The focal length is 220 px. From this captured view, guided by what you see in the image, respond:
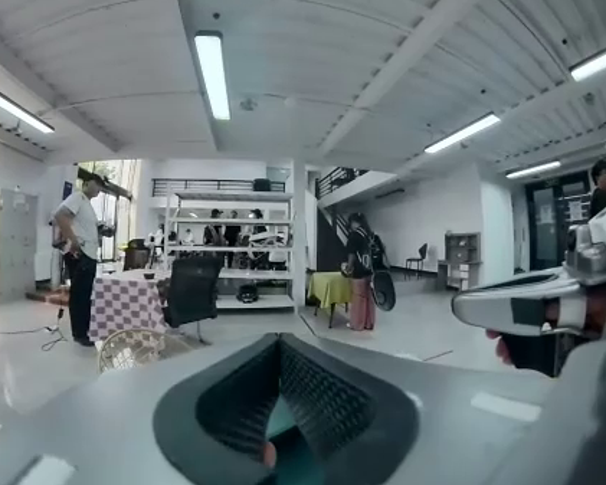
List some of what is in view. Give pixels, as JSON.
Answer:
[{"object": "green box", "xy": [297, 478]}]

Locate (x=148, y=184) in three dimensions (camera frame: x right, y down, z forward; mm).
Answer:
(-4113, -1527, 4890)

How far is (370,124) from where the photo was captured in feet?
10.141

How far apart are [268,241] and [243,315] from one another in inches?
47.33

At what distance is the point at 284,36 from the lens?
1481mm

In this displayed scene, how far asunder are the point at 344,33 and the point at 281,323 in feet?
11.184

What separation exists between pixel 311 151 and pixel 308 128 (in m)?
0.774

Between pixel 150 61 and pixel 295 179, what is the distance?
2.845m

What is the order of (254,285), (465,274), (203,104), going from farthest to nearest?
(465,274), (254,285), (203,104)

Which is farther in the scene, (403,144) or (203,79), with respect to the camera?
(403,144)

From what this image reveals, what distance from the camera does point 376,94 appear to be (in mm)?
2128

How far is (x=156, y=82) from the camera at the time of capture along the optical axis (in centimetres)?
178.2

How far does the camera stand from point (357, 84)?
218.4 cm

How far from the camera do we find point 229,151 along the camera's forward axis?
3598 millimetres

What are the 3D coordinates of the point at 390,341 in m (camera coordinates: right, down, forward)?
(1.043, 1.170, 2.404)

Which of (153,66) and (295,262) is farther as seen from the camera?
(295,262)

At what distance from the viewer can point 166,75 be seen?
1.709 meters

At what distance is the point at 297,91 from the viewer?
2.310 metres
